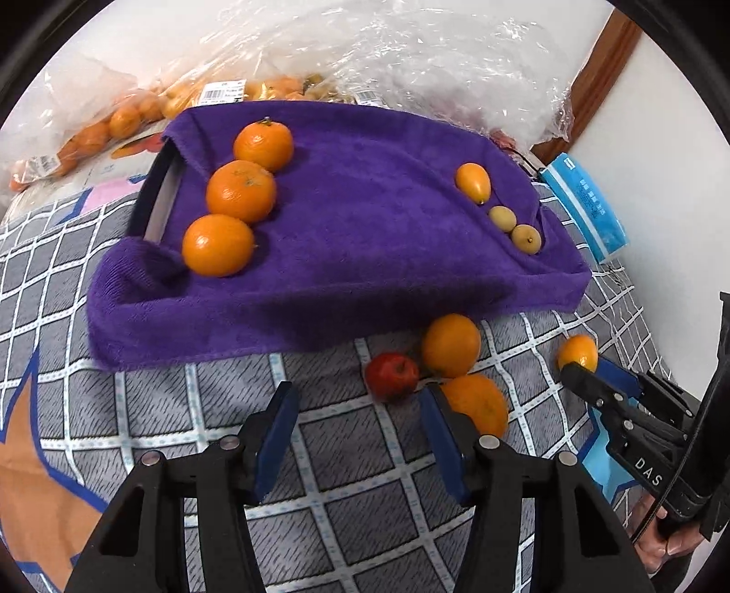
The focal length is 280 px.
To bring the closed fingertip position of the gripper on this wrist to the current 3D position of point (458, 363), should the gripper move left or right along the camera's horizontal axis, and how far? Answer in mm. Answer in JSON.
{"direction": "right", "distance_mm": 48}

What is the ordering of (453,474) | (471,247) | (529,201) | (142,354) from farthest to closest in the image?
(529,201) > (471,247) > (142,354) > (453,474)

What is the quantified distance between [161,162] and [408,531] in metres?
0.254

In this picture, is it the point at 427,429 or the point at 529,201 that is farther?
the point at 529,201

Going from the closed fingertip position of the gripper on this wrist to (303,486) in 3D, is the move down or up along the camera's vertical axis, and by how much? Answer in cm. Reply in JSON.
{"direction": "down", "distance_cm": 3.7}

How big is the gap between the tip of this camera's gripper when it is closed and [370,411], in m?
0.012

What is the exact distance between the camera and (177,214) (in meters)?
0.137

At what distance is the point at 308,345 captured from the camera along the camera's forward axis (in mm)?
127

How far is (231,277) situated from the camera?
5.19 inches

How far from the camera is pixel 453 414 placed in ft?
0.291

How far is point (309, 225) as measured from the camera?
6.34 inches

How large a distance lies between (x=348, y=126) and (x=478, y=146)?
0.148 meters

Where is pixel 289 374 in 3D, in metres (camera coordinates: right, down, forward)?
(-0.032, 0.026, 0.124)

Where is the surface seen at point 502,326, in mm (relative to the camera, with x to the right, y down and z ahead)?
(95, 7, 170)

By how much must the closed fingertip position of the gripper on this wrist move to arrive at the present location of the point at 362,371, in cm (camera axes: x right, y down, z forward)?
(0.1, -0.8, 0.3)

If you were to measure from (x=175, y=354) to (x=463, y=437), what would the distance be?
0.382ft

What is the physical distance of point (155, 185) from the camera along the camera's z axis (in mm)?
125

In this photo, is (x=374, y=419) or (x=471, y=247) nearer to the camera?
(x=374, y=419)

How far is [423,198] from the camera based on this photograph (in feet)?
0.672

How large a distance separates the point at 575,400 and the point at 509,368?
0.076 m

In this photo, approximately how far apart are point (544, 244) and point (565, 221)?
134mm

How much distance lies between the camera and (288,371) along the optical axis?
0.124 m

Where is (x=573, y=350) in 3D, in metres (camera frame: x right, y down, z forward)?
(0.143, 0.023, 0.148)

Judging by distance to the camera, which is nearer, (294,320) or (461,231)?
(294,320)

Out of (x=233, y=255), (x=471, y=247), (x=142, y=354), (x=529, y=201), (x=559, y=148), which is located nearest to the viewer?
(x=142, y=354)

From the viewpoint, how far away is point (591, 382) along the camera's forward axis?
126mm

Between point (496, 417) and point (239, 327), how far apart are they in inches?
4.57
